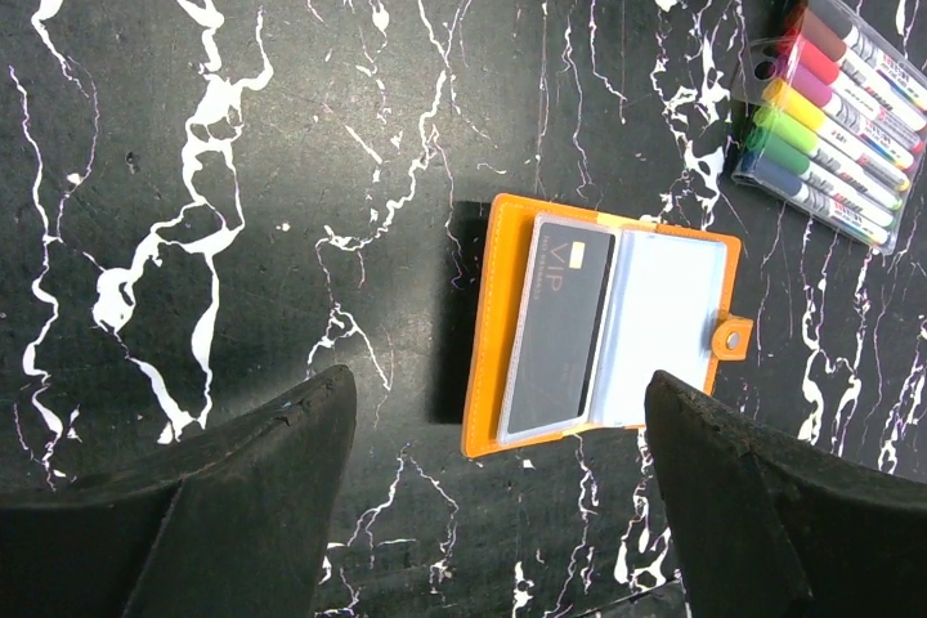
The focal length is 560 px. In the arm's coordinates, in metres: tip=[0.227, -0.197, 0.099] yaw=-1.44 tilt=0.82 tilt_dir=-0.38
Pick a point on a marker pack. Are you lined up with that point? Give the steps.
Marker pack: pixel (845, 103)
Going straight down, the gripper lands at: (402, 324)
Error right in the image ≈ 0.241 m
Error up in the image ≈ 0.104 m
Image right, in the arm's axes = (cos(yaw), sin(yaw)) = (cos(-1.44), sin(-1.44)) = (0.130, -0.991)
Image up, in the arm's axes = (-sin(yaw), cos(yaw)) = (0.991, 0.130)
Move = error right × image right + error up × image up = 0.241 × (0.130, -0.991) + 0.104 × (0.991, 0.130) = (0.134, -0.225) m
Target = tip + move = (0.227, -0.197) + (0.134, -0.225) = (0.361, -0.422) m
Length of the move = √(0.134² + (-0.225)²) = 0.262 m
Lined up (within 0.02 m)? 0.262 ≥ 0.02, so no
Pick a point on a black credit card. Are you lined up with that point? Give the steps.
Black credit card: pixel (572, 250)
Going straight down, the gripper lands at: (402, 324)
Error right in the image ≈ 0.063 m
Error up in the image ≈ 0.030 m
Image right, in the arm's axes = (cos(yaw), sin(yaw)) = (cos(-1.44), sin(-1.44)) = (0.130, -0.991)
Image up, in the arm's axes = (-sin(yaw), cos(yaw)) = (0.991, 0.130)
Move = error right × image right + error up × image up = 0.063 × (0.130, -0.991) + 0.030 × (0.991, 0.130) = (0.038, -0.059) m
Target = tip + move = (0.227, -0.197) + (0.038, -0.059) = (0.265, -0.256) m
Length of the move = √(0.038² + (-0.059)²) = 0.070 m
Lined up (within 0.02 m)? 0.070 ≥ 0.02, so no
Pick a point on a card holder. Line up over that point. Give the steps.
Card holder: pixel (671, 328)
Going straight down, the gripper lands at: (402, 324)
Error right in the image ≈ 0.133 m
Error up in the image ≈ -0.011 m
Image right, in the arm's axes = (cos(yaw), sin(yaw)) = (cos(-1.44), sin(-1.44)) = (0.130, -0.991)
Image up, in the arm's axes = (-sin(yaw), cos(yaw)) = (0.991, 0.130)
Move = error right × image right + error up × image up = 0.133 × (0.130, -0.991) + (-0.011) × (0.991, 0.130) = (0.006, -0.133) m
Target = tip + move = (0.227, -0.197) + (0.006, -0.133) = (0.233, -0.330) m
Length of the move = √(0.006² + (-0.133)²) = 0.133 m
Already lined up (within 0.02 m)? 0.133 ≥ 0.02, so no
